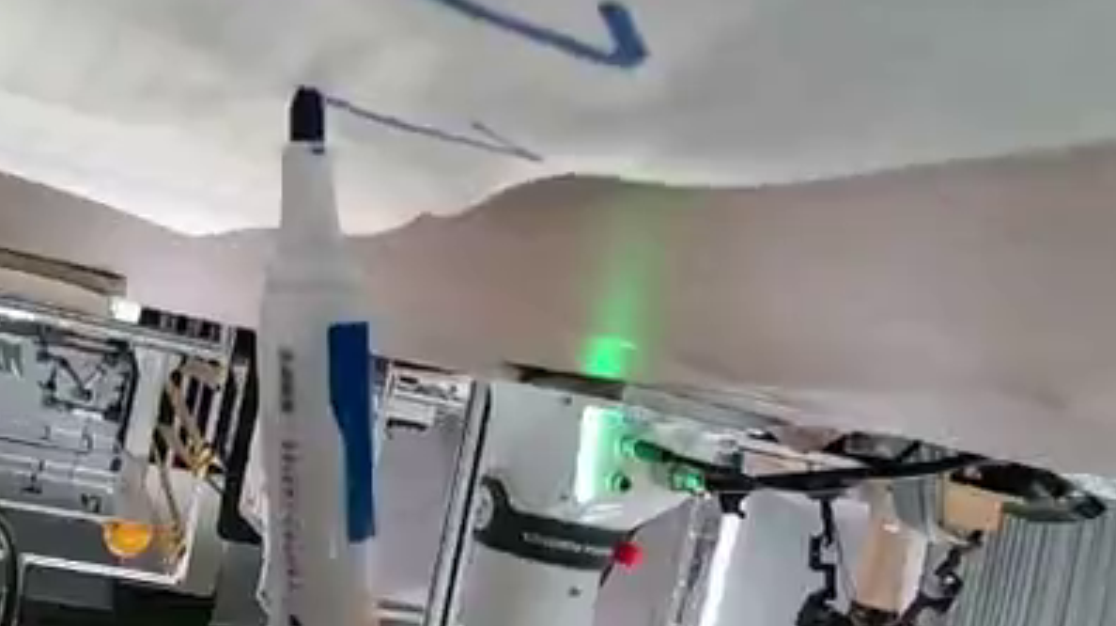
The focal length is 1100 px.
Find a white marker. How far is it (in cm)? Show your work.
Position in the image: (317, 334)
Endpoints: (270, 572), (368, 569)
Size in the image = √((368 - 270)² + (572 - 569)²) = 98 px
True size ≈ 1.2 cm
Distance = focal length × true size / size in the image = 1100 × 1.2 / 98 = 13.5 cm
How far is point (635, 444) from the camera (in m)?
0.835
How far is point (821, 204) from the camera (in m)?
0.170
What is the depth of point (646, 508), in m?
0.865
